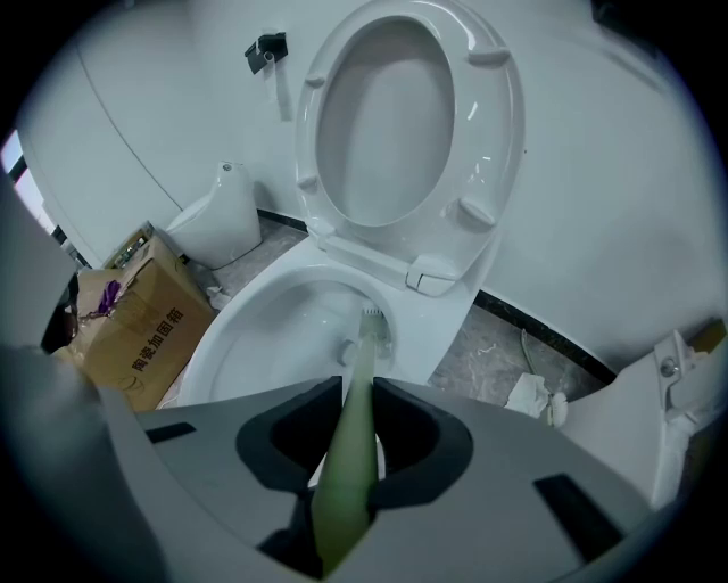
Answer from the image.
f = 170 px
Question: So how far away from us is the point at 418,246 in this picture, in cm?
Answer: 23.9

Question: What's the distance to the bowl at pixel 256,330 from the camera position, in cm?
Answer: 32.6

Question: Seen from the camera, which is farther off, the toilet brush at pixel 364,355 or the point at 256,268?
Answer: point at 256,268

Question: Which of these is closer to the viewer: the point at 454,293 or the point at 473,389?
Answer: point at 454,293

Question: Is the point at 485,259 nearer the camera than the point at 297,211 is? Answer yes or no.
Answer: yes

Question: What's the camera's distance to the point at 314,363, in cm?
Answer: 43.1

